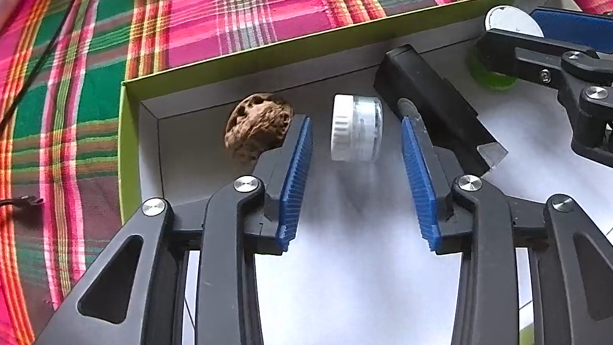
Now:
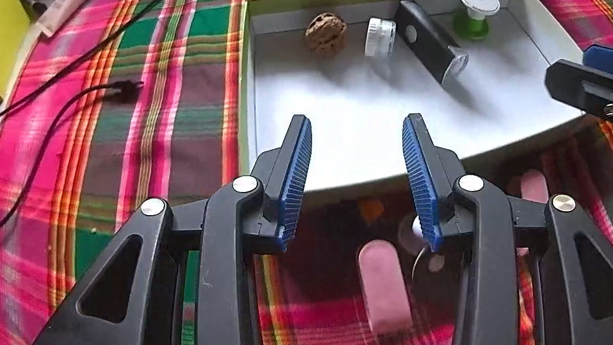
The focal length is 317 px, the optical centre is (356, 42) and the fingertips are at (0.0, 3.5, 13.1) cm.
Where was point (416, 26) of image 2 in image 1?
[415, 99]
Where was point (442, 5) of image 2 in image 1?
[449, 35]
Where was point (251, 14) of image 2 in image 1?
[143, 99]
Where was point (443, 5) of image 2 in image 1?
[451, 36]
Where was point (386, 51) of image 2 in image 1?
[370, 151]
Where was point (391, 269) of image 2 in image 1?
out of view
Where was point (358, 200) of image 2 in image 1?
out of view
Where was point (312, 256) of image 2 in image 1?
out of view
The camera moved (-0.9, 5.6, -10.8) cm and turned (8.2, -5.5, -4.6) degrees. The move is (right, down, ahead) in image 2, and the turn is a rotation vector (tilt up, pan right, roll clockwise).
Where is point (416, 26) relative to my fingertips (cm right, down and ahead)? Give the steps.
Same point in image 1: (415, 99)
Lens distortion: small
Corrected for the turn = (415, 99) rotated by (-8.2, 5.5, 4.6) degrees = (443, 155)
Parallax in y = 155 - 26 = 129 px
Pixels from centre = 155 - 42 = 113 px
Depth = (focal length · move down - pixels from centre · move ahead) / parallax = (317 · 5.6 - 113 · (-10.8)) / 129 = (1775.2 - (-1220.4)) / 129 = 2995.6 / 129 = 23.2 cm
Right of the camera = (x - centre x) · depth / focal length = (416 - 356) · 23.2 / 317 = 4.4 cm
Down from the camera = (y - centre y) · depth / focal length = (26 - 42) · 23.2 / 317 = -1.2 cm
Offset = (right, down, depth) - fingertips = (4.4, -1.2, 23.2) - (0.0, 3.5, 13.1) = (4.4, -4.7, 10.1) cm
Between the fingers? no
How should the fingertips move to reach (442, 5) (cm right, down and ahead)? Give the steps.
Same point in image 1: (449, 35)
Lens distortion: small
Corrected for the turn = (449, 35) rotated by (-8.2, 5.5, 4.6) degrees = (483, 90)
Parallax in y = 90 - 5 = 85 px
Pixels from centre = 90 - 42 = 48 px
Depth = (focal length · move down - pixels from centre · move ahead) / parallax = (317 · 5.6 - 48 · (-10.8)) / 85 = (1775.2 - (-518.4)) / 85 = 2293.6 / 85 = 27.0 cm
Right of the camera ≈ 7.6 cm
Down from the camera ≈ -3.2 cm
Offset = (right, down, depth) - fingertips = (7.6, -3.2, 27.0) - (0.0, 3.5, 13.1) = (7.6, -6.7, 13.9) cm
Between the fingers? no
